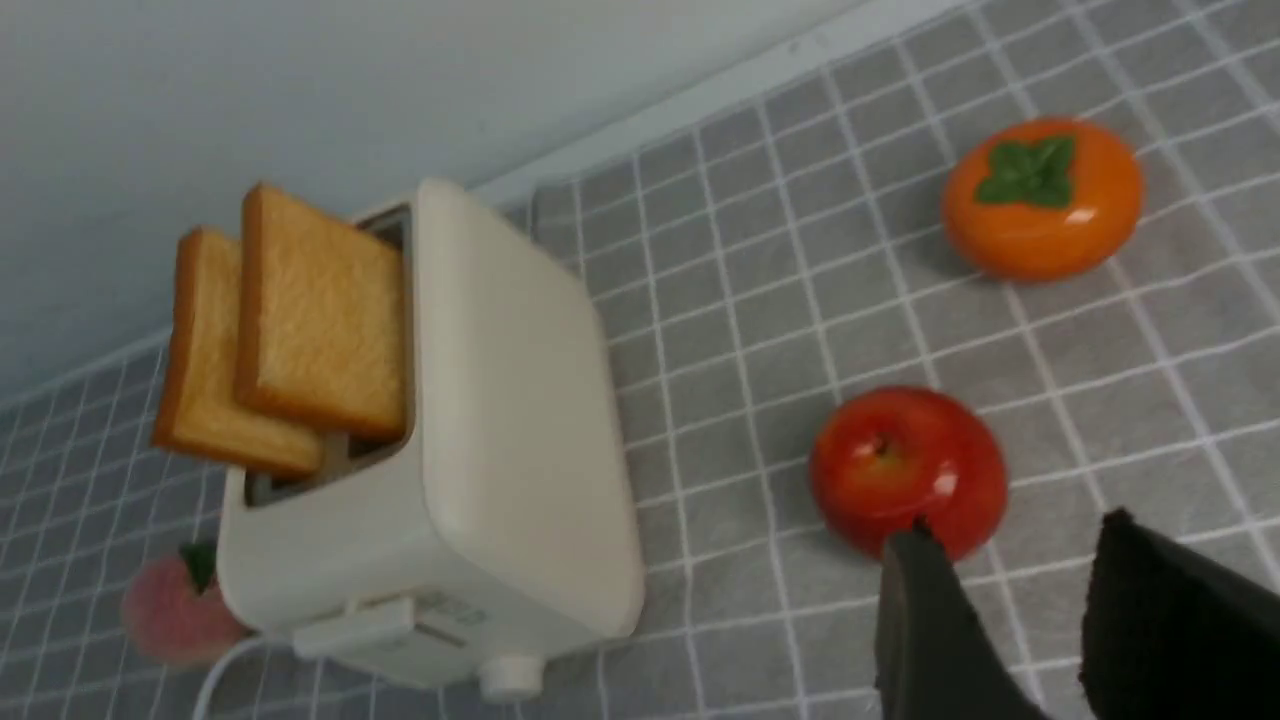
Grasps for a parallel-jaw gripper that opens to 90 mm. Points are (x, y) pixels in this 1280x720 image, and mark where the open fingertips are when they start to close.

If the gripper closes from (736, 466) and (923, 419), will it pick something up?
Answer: No

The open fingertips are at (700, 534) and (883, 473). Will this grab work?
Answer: No

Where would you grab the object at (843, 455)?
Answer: [[815, 529], [998, 423]]

